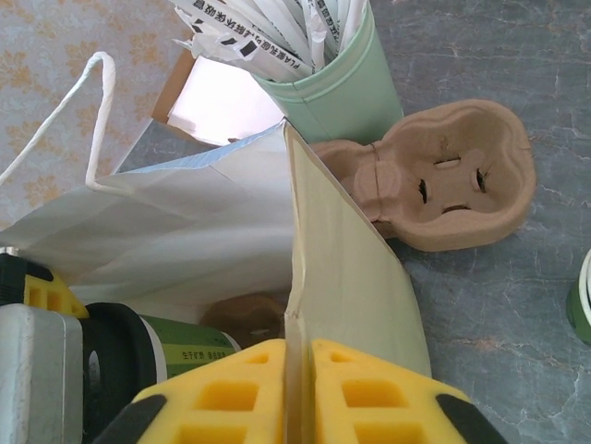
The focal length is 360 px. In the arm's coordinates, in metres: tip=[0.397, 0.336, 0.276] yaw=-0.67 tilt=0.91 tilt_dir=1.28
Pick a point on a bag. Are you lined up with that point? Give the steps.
Bag: at (187, 233)
Where the gripper would land if lowered vertically: (300, 354)
Gap right in the picture ≈ -0.086 m
Gap up in the picture ≈ 0.059 m
Picture right, in the arm's axes = (cos(yaw), sin(yaw)) = (cos(-0.67), sin(-0.67)) = (0.784, -0.621)
Picture up, in the arm's axes = (-sin(yaw), cos(yaw)) = (0.621, 0.784)
Move = gap right * picture right + gap up * picture up = -0.086 * (0.784, -0.621) + 0.059 * (0.621, 0.784) = (-0.031, 0.100) m
Target = tip + move = (0.397, 0.336) + (-0.031, 0.100) = (0.366, 0.436) m
Length of the move = sqrt((-0.031)^2 + 0.100^2) = 0.105 m
Lined up (within 0.02 m)? 0.105 >= 0.02, so no
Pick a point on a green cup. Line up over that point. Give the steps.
Green cup: at (347, 102)
Where the gripper would land if lowered vertically: (300, 354)
Gap right in the picture ≈ -0.023 m, after correcting for the viewing angle (in raw pixels, the point is right of the landing spot)
Gap up in the picture ≈ 0.188 m
Picture right, in the arm's axes = (cos(yaw), sin(yaw)) = (cos(-0.67), sin(-0.67)) = (0.784, -0.621)
Picture up, in the arm's axes = (-sin(yaw), cos(yaw)) = (0.621, 0.784)
Move = gap right * picture right + gap up * picture up = -0.023 * (0.784, -0.621) + 0.188 * (0.621, 0.784) = (0.099, 0.162) m
Target = tip + move = (0.397, 0.336) + (0.099, 0.162) = (0.496, 0.498) m
Length of the move = sqrt(0.099^2 + 0.162^2) = 0.190 m
Lined up before the move (within 0.02 m)? 0.190 >= 0.02, so no
